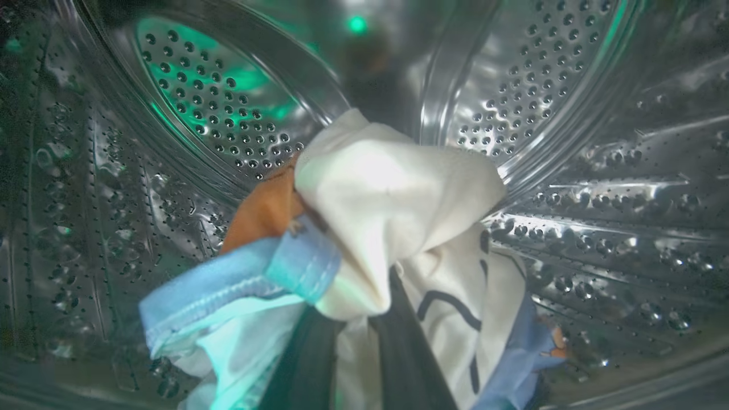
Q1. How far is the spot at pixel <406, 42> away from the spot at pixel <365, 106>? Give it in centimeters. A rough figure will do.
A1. 7 cm.

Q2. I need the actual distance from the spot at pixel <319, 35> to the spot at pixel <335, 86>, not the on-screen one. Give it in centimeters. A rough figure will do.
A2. 4 cm.

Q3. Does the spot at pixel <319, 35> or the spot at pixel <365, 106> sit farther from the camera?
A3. The spot at pixel <365, 106>.

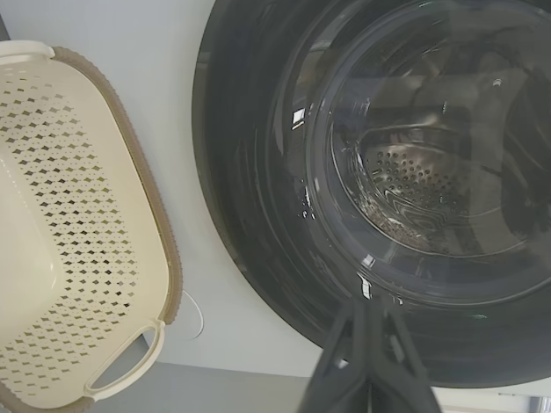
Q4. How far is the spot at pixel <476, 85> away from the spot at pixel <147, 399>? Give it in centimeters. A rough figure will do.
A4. 62 cm.

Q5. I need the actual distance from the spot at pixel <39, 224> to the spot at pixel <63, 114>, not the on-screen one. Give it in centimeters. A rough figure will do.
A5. 13 cm.

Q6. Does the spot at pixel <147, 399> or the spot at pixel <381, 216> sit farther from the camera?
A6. The spot at pixel <147, 399>.

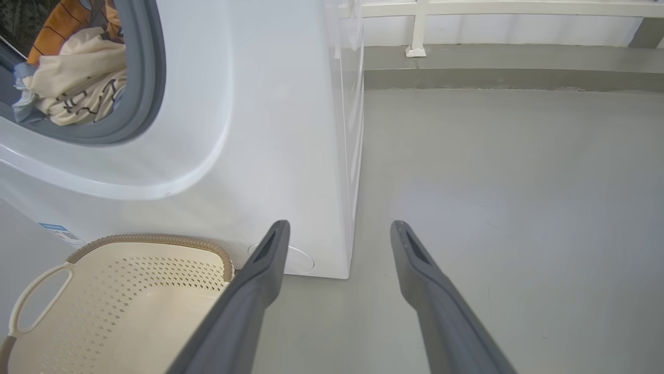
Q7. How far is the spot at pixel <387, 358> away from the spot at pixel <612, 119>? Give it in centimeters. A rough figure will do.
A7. 90 cm.

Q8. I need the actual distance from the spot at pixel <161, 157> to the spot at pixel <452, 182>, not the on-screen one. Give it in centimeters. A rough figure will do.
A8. 55 cm.

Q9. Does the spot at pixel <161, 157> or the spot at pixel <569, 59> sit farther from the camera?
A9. The spot at pixel <569, 59>.

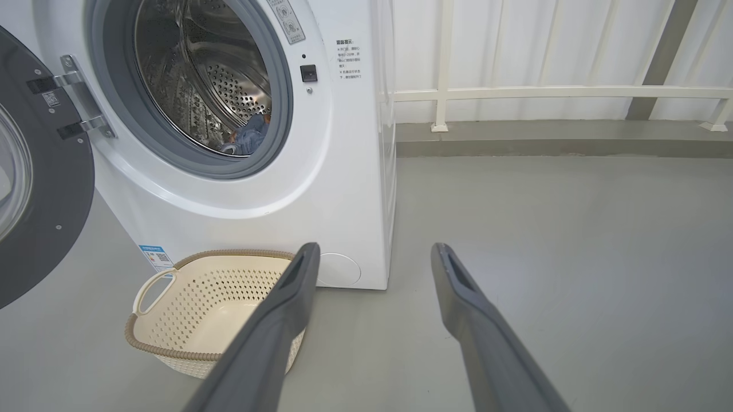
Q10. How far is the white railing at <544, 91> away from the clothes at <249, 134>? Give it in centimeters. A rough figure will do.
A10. 108 cm.

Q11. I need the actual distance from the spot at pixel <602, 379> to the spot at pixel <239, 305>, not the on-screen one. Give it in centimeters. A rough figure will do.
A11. 68 cm.

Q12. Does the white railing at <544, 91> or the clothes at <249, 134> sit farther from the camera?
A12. The white railing.

